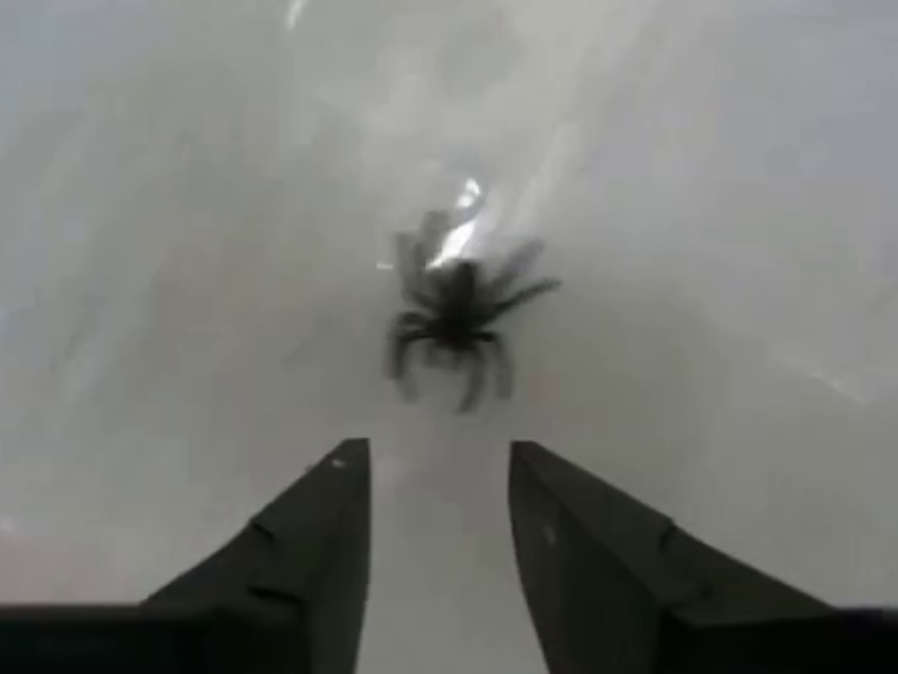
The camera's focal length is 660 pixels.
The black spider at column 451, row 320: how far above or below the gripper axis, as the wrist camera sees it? 1.9cm up
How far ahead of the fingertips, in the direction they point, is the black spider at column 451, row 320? about 2.1cm
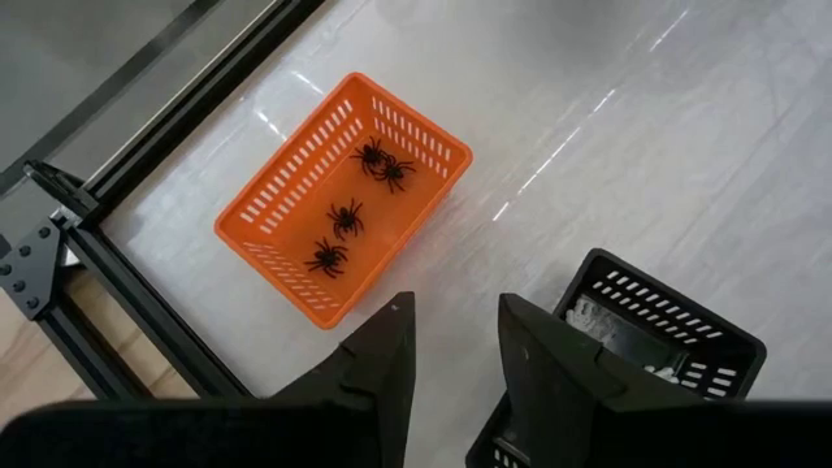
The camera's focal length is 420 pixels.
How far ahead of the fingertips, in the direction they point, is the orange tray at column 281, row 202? about 21.4cm
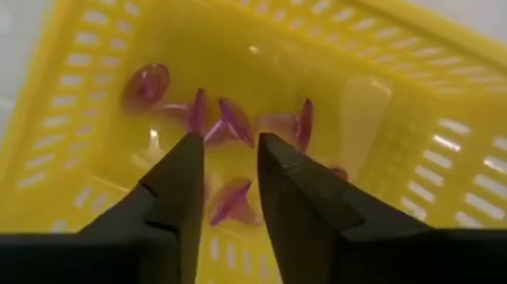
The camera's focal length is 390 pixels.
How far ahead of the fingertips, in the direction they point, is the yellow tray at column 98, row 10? about 2.4cm
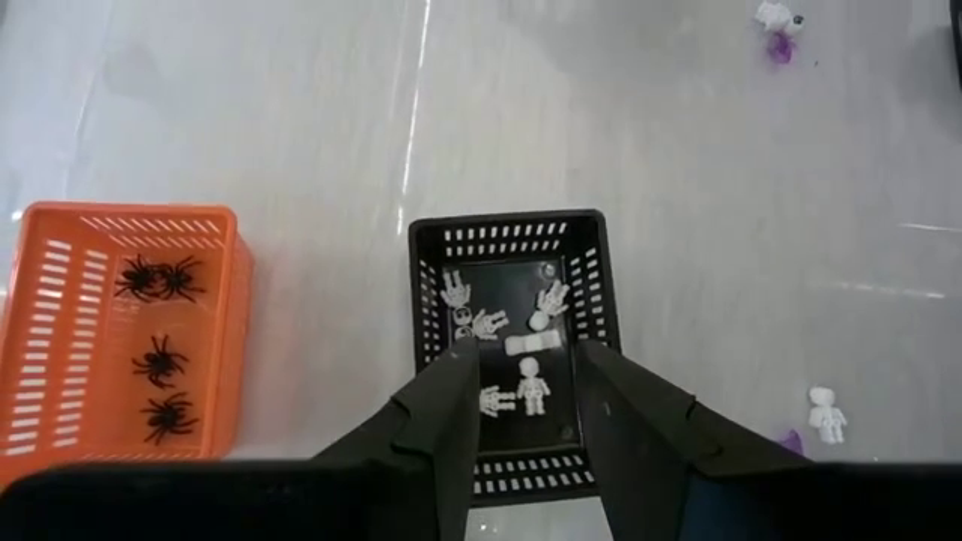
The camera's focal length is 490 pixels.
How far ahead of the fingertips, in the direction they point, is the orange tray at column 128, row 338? about 17.2cm
